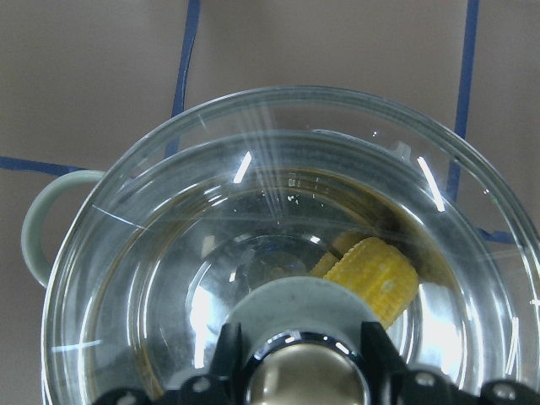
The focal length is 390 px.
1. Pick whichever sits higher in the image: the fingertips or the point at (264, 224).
The point at (264, 224) is higher in the image.
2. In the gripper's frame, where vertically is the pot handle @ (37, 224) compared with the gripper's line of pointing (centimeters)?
Around 4.1 cm up, I think.
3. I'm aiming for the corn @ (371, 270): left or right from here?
My answer: right.
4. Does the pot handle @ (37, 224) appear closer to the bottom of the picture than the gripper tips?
No.
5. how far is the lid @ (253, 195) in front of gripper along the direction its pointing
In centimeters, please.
8.9 cm in the pointing direction.
